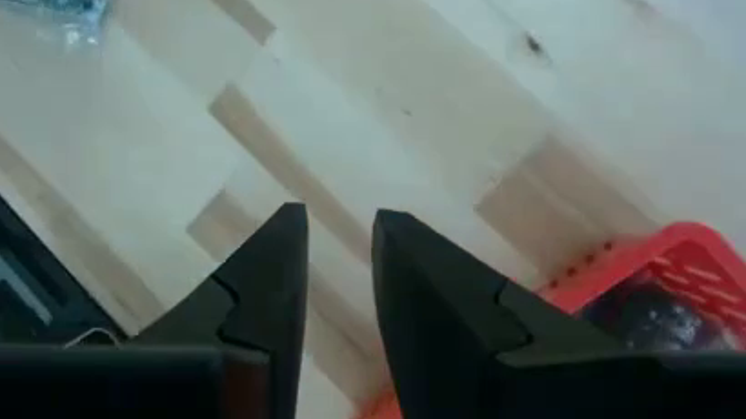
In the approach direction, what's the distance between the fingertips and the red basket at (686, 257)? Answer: approx. 42 mm
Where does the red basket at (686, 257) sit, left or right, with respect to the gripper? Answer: right
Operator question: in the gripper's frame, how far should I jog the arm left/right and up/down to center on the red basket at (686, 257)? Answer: 99 mm to the right / 34 mm down
